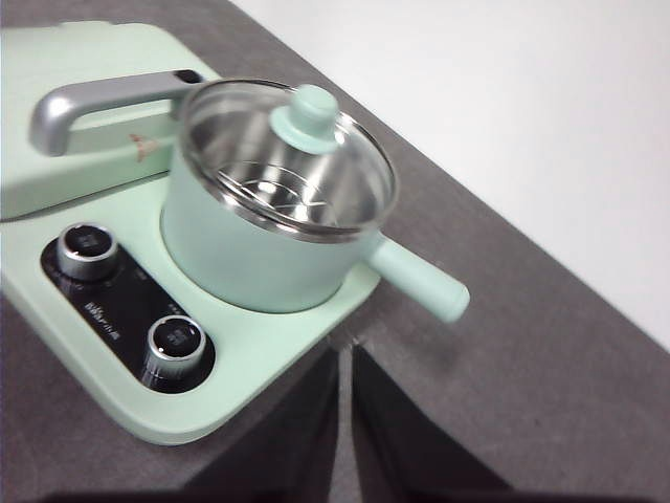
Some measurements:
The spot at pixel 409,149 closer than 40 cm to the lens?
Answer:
no
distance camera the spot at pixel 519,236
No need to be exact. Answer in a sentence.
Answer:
The camera is separated from the spot at pixel 519,236 by 68 cm.
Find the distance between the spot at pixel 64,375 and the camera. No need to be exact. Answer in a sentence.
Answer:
The z-distance from the camera to the spot at pixel 64,375 is 31 cm.
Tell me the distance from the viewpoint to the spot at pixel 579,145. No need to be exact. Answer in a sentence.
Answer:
The camera sees the spot at pixel 579,145 at a depth of 61 cm.
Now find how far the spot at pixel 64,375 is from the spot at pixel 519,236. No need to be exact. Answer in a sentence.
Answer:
From the spot at pixel 519,236 to the spot at pixel 64,375 it is 58 cm.
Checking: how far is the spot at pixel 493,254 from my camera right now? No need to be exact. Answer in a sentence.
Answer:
From the lens, the spot at pixel 493,254 is about 62 cm away.
